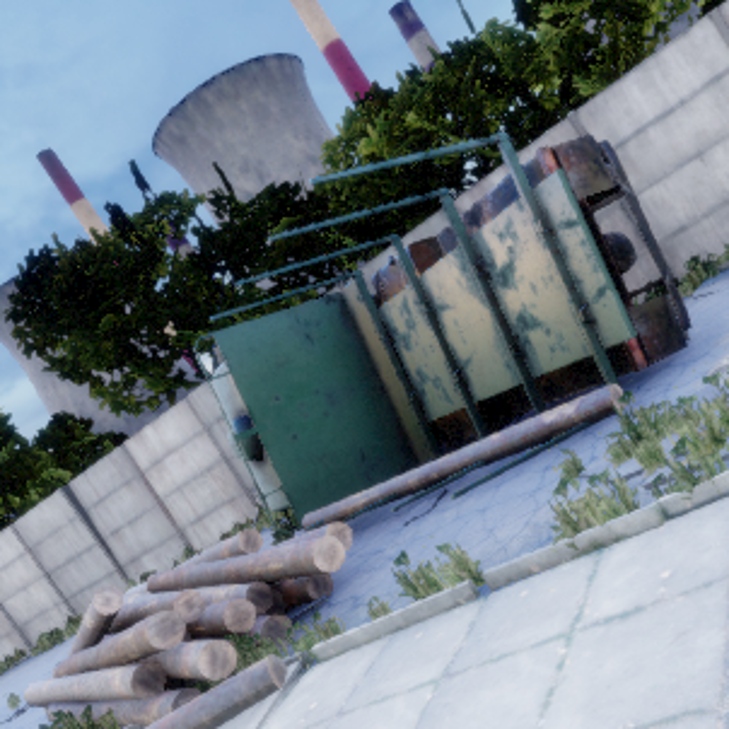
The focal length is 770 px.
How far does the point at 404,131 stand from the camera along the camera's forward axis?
1748 centimetres

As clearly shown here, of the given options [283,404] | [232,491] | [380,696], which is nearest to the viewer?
[380,696]

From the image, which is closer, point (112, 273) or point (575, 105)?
point (575, 105)

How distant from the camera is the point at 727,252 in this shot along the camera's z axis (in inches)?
506

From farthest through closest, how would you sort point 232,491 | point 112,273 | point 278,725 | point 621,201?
point 112,273, point 232,491, point 621,201, point 278,725

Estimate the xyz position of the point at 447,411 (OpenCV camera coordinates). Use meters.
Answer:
(1.33, 0.74, 11.78)

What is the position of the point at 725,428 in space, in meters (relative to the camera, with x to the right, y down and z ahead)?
(2.77, 0.49, 5.61)

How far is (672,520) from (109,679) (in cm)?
620

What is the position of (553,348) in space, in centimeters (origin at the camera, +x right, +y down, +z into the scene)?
(235, -18, 925)

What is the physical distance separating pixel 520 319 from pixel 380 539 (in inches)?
130

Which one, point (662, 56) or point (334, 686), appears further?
point (662, 56)

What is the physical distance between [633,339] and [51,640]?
69.6ft

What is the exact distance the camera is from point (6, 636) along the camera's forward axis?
2663cm

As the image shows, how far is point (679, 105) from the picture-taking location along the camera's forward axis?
42.1ft

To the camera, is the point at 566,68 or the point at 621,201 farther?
the point at 566,68

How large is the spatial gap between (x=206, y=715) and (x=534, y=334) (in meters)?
5.59

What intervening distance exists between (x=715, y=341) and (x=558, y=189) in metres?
2.54

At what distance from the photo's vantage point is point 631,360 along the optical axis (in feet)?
28.1

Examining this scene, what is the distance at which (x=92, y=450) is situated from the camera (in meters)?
35.3

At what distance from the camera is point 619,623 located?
4.07 m

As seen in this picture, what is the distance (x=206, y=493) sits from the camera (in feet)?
67.9

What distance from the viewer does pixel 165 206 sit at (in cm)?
2346

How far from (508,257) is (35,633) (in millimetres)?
22808
